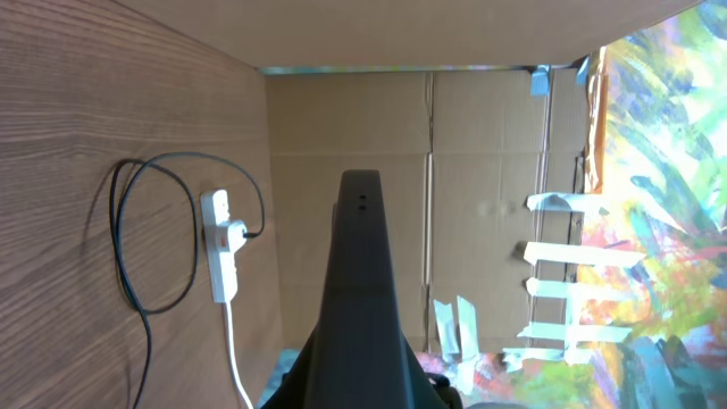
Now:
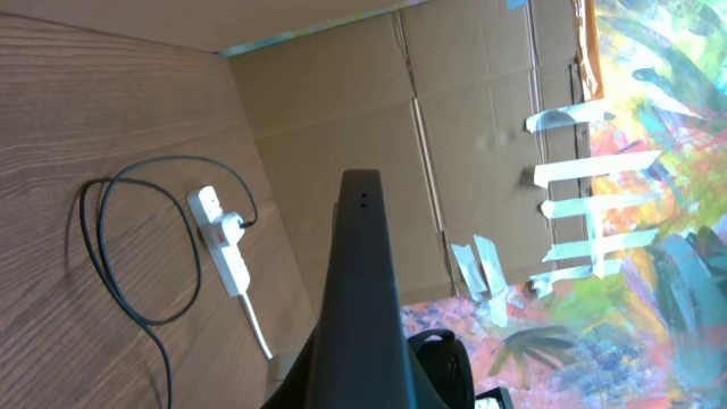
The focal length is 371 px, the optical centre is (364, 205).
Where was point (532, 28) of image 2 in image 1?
[549, 117]
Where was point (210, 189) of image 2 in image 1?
[223, 192]
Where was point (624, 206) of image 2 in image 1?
[603, 299]
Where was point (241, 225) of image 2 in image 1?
[244, 234]
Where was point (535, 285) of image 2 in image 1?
[506, 359]
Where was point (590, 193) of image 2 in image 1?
[574, 280]
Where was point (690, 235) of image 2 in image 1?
[660, 341]
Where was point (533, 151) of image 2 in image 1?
[529, 228]
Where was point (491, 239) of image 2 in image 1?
[473, 302]
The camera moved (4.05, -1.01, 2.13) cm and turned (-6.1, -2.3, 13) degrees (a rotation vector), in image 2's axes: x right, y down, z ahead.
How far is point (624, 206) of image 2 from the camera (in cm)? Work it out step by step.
Same point in image 1: (603, 299)
Lens distortion: small
With the camera's turn undone = (603, 299) rotated by (6.1, 2.3, -13) degrees = (632, 202)
Shift in x = 632 − 624 = 8 px, too small to triangulate
Estimated depth ≈ 101.2 cm
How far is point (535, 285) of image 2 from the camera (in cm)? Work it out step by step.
Same point in image 1: (506, 359)
Lens distortion: small
With the camera's turn undone = (506, 359) rotated by (6.1, 2.3, -13) degrees = (545, 281)
Shift in x = 545 − 535 = 10 px
Pixels from centre = 545 − 364 = 181 px
Depth = (focal length × move right − pixels from centre × move ahead) / shift = (371 × 4.05 − 181 × 2.13) / 10 = (1502.55 − 385.53) / 10 = 1117.02 / 10 = 111.7 cm
